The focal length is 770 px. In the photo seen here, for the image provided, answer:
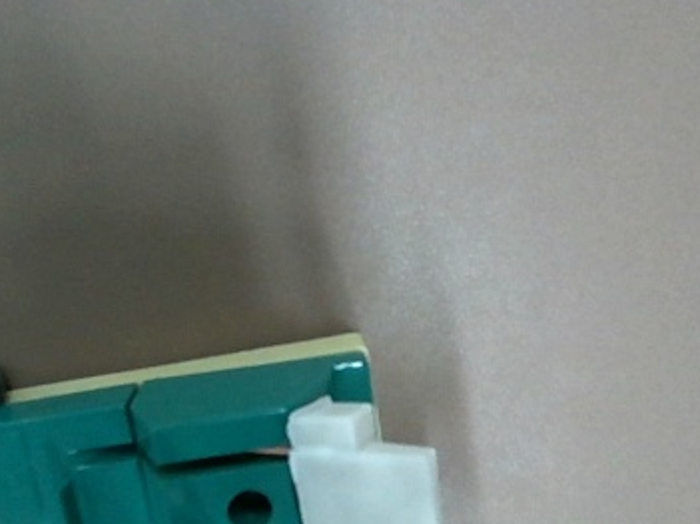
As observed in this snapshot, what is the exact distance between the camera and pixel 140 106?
194 mm

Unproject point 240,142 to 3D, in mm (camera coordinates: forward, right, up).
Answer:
(196, -27, 29)

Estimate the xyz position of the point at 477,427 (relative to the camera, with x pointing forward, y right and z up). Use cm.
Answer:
(20.4, 3.5, -4.5)

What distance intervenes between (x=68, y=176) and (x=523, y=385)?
12.7 centimetres

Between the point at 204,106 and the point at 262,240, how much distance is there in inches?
1.38

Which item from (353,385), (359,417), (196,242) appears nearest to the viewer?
(359,417)

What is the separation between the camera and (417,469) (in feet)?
0.480

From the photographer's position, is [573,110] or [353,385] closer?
[353,385]

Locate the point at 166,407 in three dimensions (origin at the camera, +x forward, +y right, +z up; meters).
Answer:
(0.163, -0.038, -0.031)

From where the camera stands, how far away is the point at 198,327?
0.198 metres

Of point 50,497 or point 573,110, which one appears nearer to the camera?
point 50,497

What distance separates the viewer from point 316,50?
0.196m

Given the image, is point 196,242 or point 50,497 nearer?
point 50,497

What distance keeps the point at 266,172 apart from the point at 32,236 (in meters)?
0.058

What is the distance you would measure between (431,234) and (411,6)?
5.7cm

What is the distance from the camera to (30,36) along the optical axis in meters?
0.192

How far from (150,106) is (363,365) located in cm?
8.2

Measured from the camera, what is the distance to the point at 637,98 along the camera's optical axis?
0.202m

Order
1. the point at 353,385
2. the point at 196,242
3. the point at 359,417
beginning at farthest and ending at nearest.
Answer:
the point at 196,242, the point at 353,385, the point at 359,417

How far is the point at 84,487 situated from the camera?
167mm

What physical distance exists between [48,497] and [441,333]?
101 mm

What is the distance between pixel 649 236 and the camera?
204 mm

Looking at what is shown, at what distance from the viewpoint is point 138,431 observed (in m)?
0.163
